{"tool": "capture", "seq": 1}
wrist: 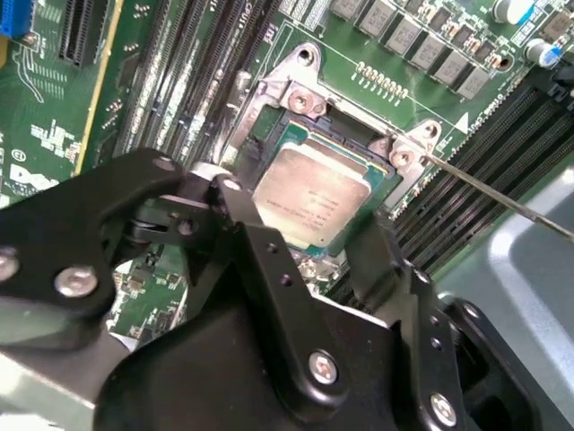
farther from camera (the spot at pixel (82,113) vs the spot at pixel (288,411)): The spot at pixel (82,113).
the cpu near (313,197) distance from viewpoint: 146 mm.
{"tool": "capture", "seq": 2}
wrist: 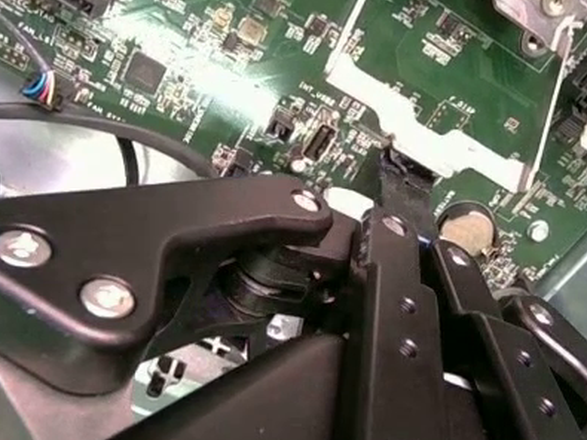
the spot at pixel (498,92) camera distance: 187 mm.
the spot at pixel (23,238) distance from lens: 75 mm.
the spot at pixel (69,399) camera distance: 70 mm.
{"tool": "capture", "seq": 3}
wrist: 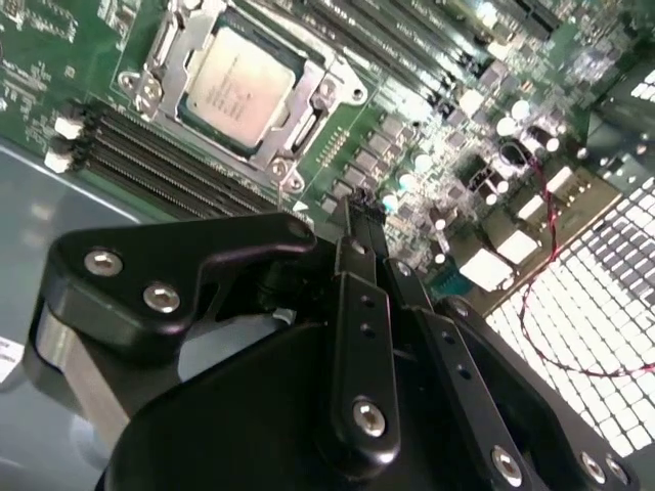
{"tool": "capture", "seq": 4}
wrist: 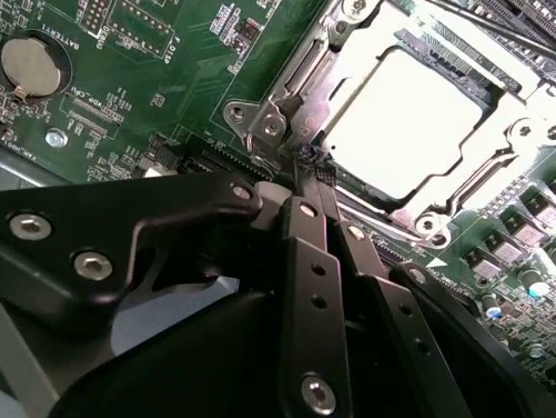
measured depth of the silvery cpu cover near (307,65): 137 mm.
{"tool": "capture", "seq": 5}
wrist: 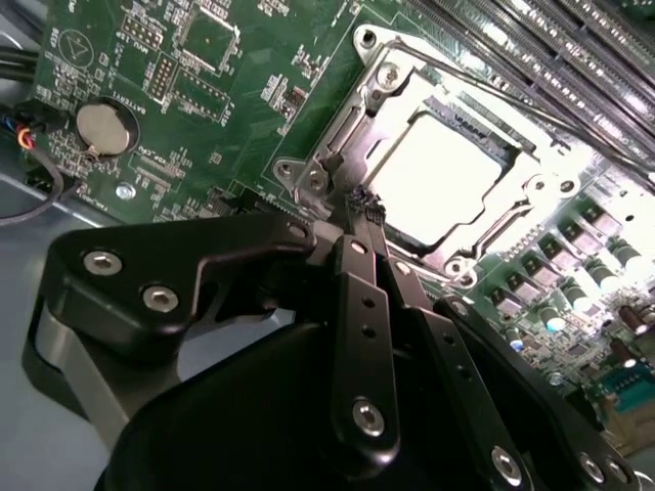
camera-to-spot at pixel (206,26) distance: 135 mm.
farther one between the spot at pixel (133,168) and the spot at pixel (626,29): The spot at pixel (133,168).
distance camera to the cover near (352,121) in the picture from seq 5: 143 mm.
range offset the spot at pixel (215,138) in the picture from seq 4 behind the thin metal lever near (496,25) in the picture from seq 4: 28 mm.
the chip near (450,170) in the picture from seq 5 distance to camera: 148 mm.
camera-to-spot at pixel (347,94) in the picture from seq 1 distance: 128 mm.
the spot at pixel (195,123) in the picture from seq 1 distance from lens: 133 mm.
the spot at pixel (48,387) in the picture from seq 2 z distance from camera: 70 mm.
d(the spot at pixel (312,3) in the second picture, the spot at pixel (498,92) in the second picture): 66 mm.
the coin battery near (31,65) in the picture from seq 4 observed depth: 143 mm.
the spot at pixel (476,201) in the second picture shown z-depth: 207 mm.
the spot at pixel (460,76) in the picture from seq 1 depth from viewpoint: 120 mm.
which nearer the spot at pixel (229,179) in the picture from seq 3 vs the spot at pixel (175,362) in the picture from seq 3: The spot at pixel (175,362) in the picture from seq 3.
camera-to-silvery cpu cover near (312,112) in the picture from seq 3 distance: 193 mm.
